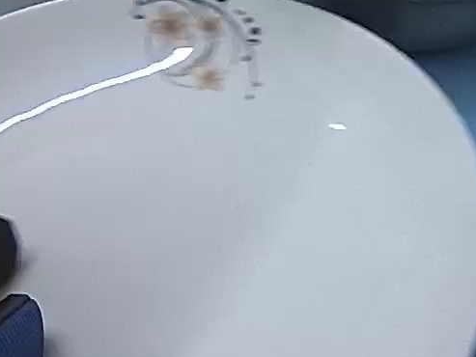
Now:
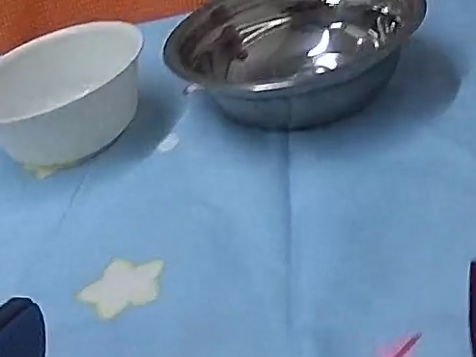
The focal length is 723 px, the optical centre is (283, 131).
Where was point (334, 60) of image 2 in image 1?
out of view
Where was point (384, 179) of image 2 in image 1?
out of view
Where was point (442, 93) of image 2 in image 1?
out of view
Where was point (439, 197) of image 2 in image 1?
out of view
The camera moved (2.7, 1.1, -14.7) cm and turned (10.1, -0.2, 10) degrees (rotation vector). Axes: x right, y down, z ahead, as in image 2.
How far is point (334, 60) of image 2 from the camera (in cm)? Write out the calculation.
In image 1: out of view, so can't triangulate
Depth by eye ≈ 41.6 cm
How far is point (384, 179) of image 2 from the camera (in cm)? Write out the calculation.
In image 1: out of view, so can't triangulate
Depth by eye ≈ 33.4 cm
